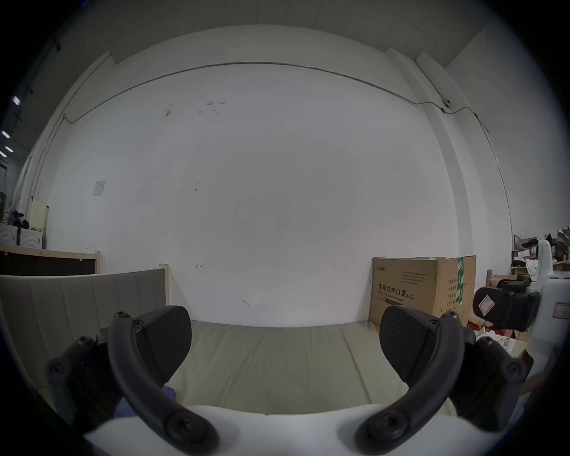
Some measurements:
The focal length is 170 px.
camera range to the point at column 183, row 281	101.6 centimetres
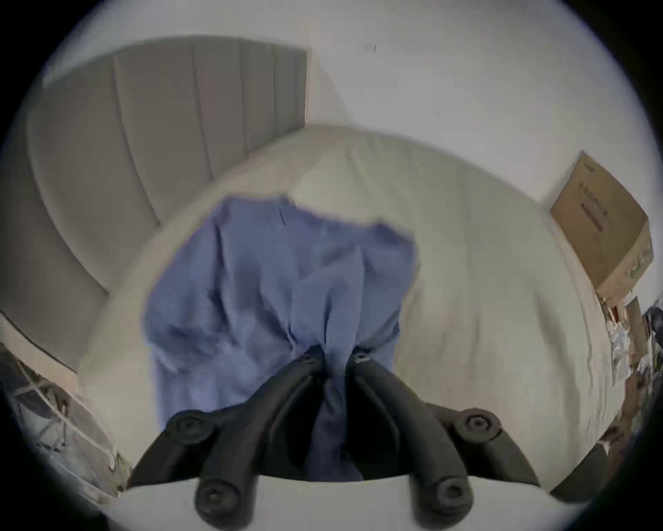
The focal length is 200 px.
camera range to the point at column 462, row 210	38.9 centimetres
